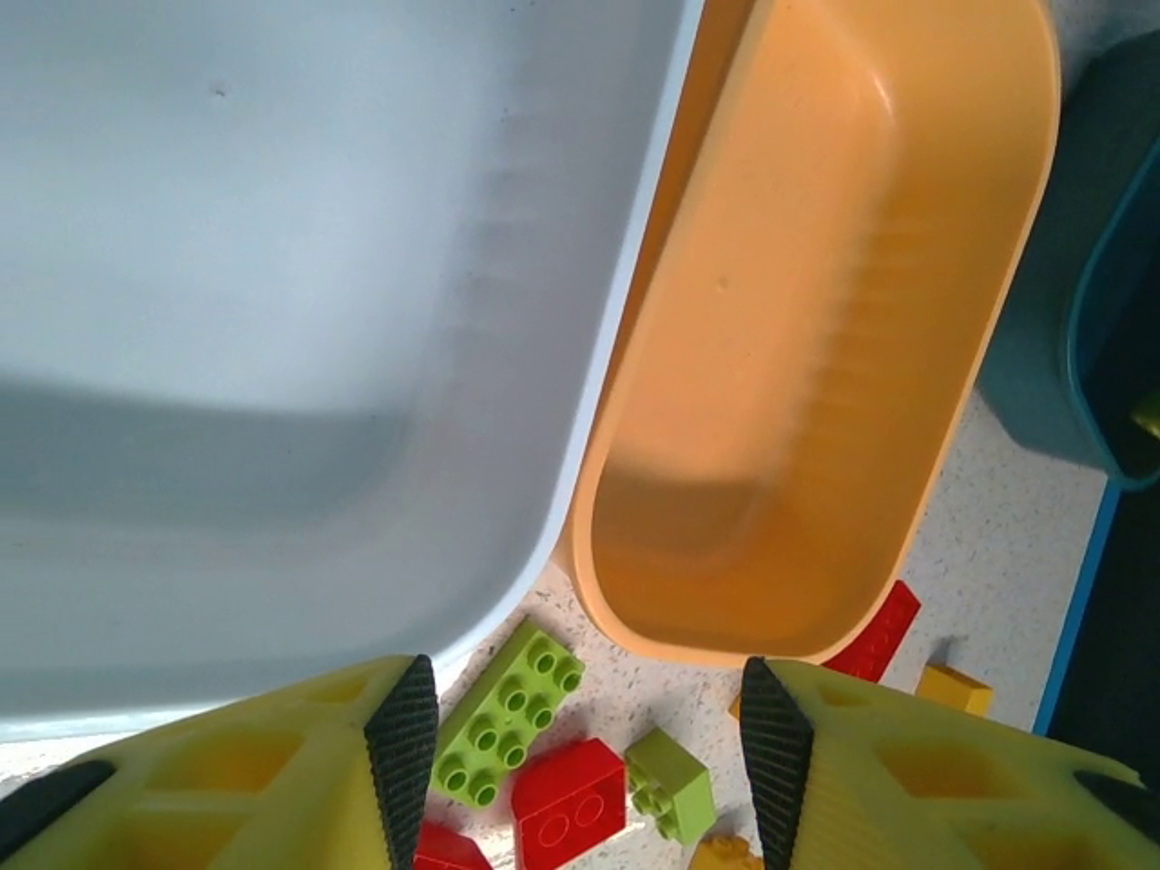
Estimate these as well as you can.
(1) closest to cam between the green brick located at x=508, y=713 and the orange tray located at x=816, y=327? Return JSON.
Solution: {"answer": "green brick"}
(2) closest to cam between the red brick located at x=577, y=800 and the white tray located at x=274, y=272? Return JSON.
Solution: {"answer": "white tray"}
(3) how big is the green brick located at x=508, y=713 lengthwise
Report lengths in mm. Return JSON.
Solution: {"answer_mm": 64}
